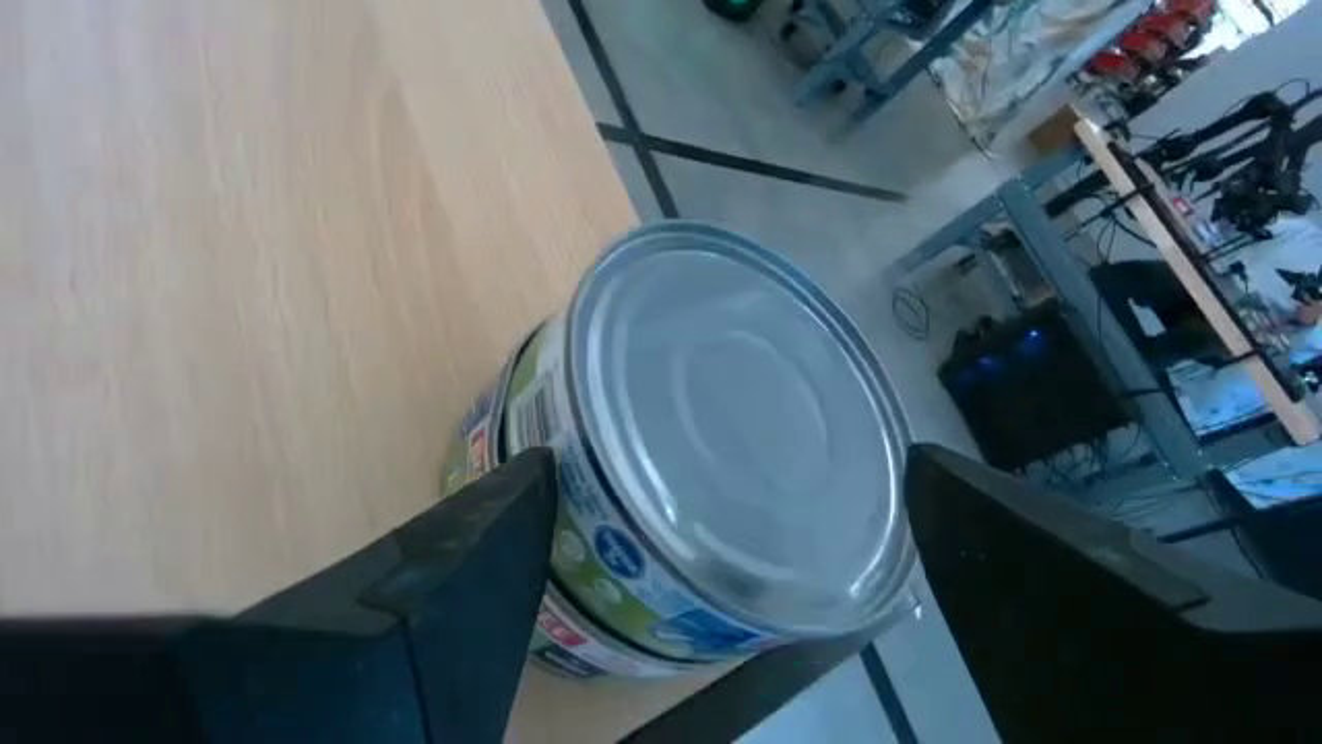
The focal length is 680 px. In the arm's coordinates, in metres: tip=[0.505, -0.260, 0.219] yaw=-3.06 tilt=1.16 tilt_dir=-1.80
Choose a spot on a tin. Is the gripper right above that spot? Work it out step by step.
Tin: at (703, 497)
Where the gripper would land: (731, 488)
Error right in the picture ≈ -0.005 m
Error up in the picture ≈ -0.003 m
Picture right, in the arm's axes = (cos(yaw), sin(yaw)) = (cos(-3.06), sin(-3.06)) = (-0.997, -0.082)
Picture up, in the arm's axes = (-sin(yaw), cos(yaw)) = (0.082, -0.997)
Move = error right · picture right + error up · picture up = -0.005 · (-0.997, -0.082) + (-0.003) · (0.082, -0.997) = (0.005, 0.003) m
New position = tip + move = (0.505, -0.260) + (0.005, 0.003) = (0.510, -0.257) m
Length of the move = √(0.005² + 0.003²) = 0.006 m
Lined up (within 0.02 m)? 0.006 < 0.02, so yes
